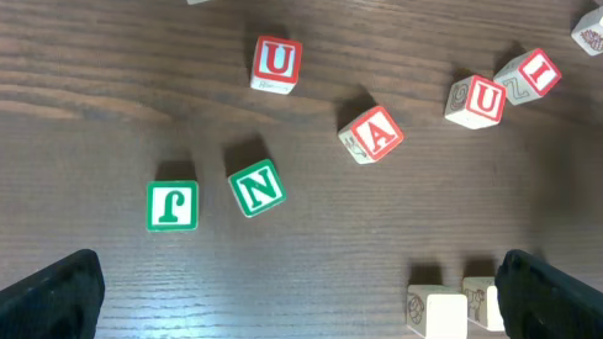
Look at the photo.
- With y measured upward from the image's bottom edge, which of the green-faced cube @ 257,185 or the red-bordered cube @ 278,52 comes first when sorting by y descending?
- The red-bordered cube
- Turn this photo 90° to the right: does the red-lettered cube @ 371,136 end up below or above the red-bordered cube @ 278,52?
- Below
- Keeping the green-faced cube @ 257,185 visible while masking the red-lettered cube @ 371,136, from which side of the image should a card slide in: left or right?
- Right
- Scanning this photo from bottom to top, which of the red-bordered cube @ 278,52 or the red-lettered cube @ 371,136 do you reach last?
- The red-bordered cube
